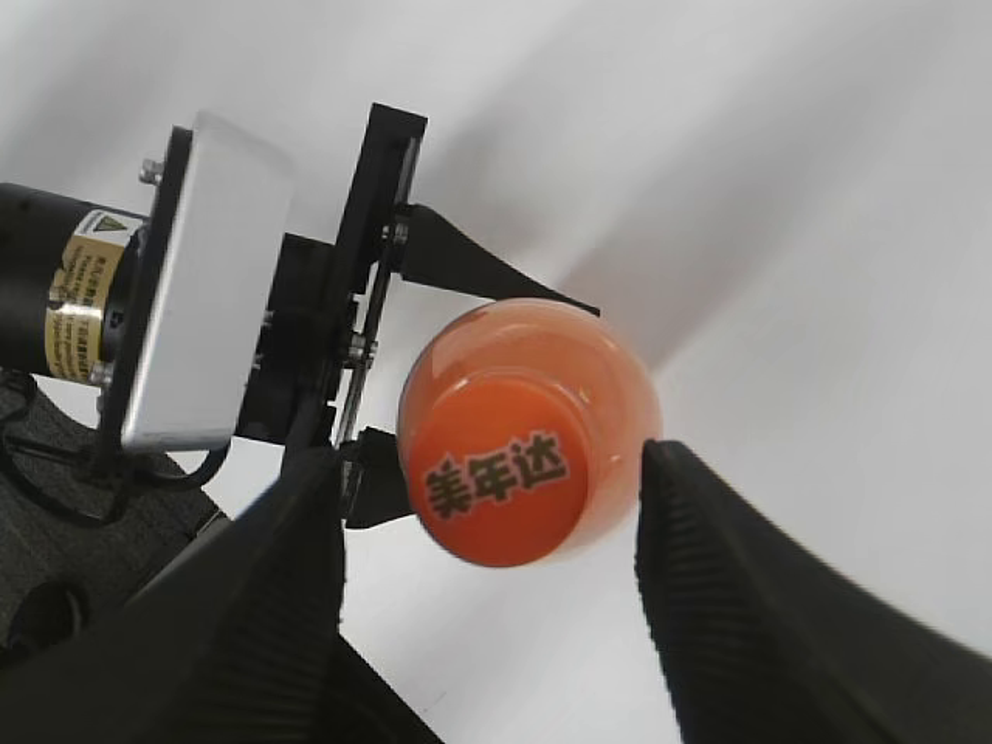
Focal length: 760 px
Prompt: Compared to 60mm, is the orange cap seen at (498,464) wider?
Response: no

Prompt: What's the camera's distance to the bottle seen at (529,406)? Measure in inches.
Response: roughly 4.6in

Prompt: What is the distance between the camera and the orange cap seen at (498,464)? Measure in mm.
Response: roughly 116mm

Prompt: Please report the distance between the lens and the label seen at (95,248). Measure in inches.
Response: roughly 8.9in

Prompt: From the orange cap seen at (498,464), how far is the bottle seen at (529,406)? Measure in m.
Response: roughly 0.010m

